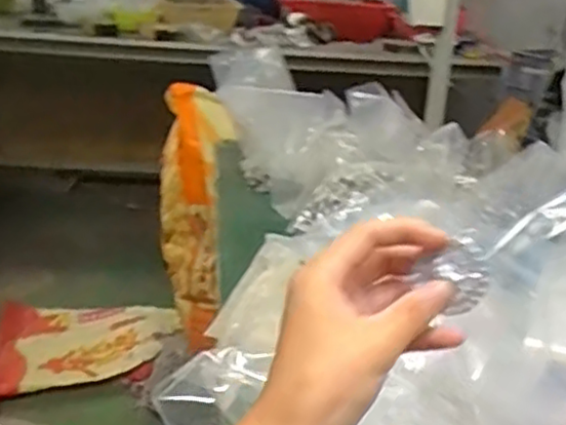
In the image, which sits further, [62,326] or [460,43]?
[460,43]

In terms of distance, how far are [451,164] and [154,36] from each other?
1.444 meters

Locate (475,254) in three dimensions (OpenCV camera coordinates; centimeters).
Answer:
(9.3, 2.0, 34.1)

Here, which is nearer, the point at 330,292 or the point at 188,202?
the point at 330,292

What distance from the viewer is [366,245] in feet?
1.119

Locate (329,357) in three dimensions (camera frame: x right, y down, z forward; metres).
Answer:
(0.020, 0.063, 0.307)

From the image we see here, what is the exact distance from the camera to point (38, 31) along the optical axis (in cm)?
231.9

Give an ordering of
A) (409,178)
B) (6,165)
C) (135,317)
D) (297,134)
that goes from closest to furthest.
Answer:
(409,178) < (297,134) < (135,317) < (6,165)

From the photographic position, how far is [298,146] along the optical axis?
1.257 meters

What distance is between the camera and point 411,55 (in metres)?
2.452

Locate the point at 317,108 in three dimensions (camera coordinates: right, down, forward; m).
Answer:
(0.063, -0.190, 1.292)

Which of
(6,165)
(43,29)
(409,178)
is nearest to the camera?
(409,178)

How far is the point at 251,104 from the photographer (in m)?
1.227

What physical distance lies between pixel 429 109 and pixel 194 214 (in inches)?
23.78

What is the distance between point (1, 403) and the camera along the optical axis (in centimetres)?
173.8

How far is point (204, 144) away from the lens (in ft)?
5.258

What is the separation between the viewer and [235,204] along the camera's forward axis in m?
1.381

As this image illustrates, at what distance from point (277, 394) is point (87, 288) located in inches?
89.79

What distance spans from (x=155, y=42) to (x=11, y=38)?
432 millimetres

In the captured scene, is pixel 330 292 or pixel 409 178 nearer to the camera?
pixel 330 292

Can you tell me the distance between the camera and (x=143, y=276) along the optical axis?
2603 mm

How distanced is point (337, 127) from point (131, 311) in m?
1.060

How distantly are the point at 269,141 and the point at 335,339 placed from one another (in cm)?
97.1
